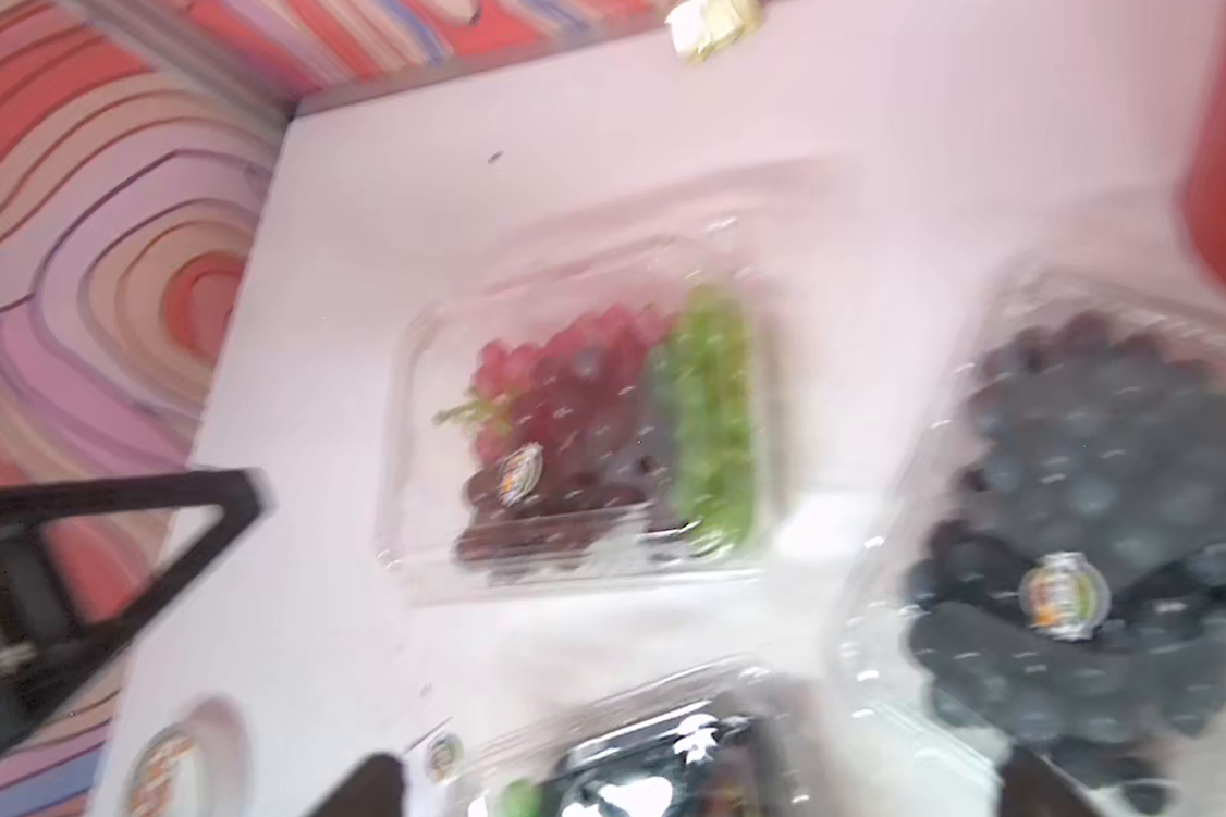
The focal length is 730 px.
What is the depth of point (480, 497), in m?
0.385
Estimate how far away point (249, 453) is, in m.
0.569
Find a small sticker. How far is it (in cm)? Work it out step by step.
Location: (1063, 591)
Opposite edges: (1032, 627), (1095, 568)
Apparent size = sqrt((1095 - 1032)^2 + (627 - 568)^2) = 86 px
True size: about 2.7 cm
Depth = focal length * true size / apparent size = 730 * 2.7 / 86 = 22.9 cm
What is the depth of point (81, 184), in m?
0.590
